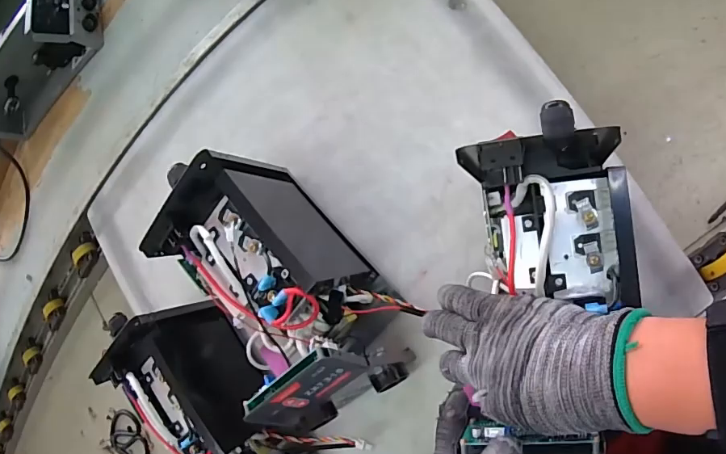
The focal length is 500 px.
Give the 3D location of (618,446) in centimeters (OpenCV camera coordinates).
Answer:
(45.2, 40.4, 75.4)

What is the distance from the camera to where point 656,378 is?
0.677 ft

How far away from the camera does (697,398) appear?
18.5 cm

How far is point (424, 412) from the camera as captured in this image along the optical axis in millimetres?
505

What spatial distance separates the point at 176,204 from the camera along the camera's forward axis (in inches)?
16.89

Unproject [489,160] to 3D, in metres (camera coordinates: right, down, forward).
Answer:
(0.085, -0.046, 0.331)

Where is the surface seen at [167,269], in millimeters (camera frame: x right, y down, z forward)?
(-267, 44, 628)

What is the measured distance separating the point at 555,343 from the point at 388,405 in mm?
295

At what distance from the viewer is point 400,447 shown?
515mm

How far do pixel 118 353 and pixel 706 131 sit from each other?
27.14 inches

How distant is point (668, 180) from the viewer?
479 mm

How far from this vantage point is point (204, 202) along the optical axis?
440 mm

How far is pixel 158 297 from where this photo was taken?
0.629 metres

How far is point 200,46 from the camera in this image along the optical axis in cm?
60.8
